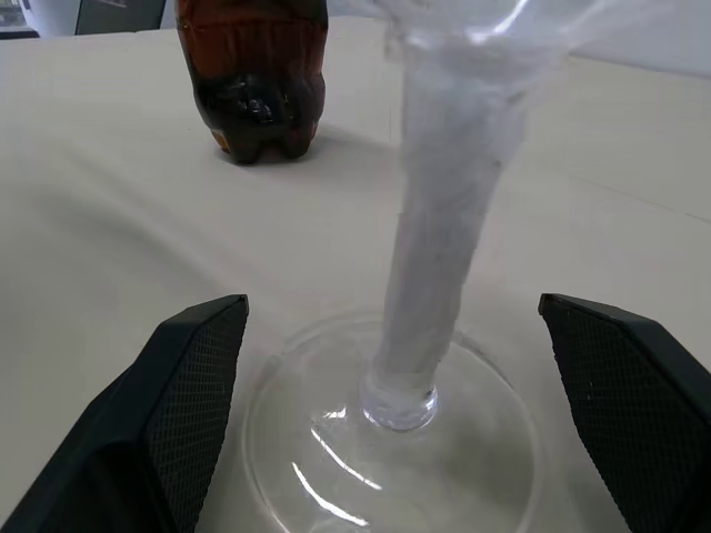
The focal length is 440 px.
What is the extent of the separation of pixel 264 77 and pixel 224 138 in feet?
0.129

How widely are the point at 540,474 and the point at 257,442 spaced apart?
6.6cm

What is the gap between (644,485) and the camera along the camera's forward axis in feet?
0.216

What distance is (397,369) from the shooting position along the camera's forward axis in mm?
98

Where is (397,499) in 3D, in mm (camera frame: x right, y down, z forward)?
(10, 51, 95)

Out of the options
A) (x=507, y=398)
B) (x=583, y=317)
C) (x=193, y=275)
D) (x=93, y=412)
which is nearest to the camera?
(x=93, y=412)

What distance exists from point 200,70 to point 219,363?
7.08 inches

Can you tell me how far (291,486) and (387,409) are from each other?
2.8 centimetres

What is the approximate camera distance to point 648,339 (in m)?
0.070

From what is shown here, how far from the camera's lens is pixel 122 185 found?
22.8 cm

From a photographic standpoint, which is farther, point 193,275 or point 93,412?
point 193,275

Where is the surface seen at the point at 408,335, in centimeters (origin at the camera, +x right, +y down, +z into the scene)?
(1.2, 1.4, 8.7)

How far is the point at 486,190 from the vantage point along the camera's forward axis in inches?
2.76

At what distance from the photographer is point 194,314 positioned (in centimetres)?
8.0

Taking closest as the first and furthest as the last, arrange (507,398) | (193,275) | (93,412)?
(93,412) → (507,398) → (193,275)

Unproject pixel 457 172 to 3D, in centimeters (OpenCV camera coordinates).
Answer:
(1.6, -1.4, 6.6)

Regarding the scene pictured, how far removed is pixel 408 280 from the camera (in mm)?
72

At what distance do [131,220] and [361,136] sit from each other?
0.535 feet

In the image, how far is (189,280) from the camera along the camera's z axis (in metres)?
0.164

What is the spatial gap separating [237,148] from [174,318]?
0.179 m

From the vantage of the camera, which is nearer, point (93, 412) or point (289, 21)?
point (93, 412)

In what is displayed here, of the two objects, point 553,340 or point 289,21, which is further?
point 289,21

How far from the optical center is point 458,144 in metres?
0.063
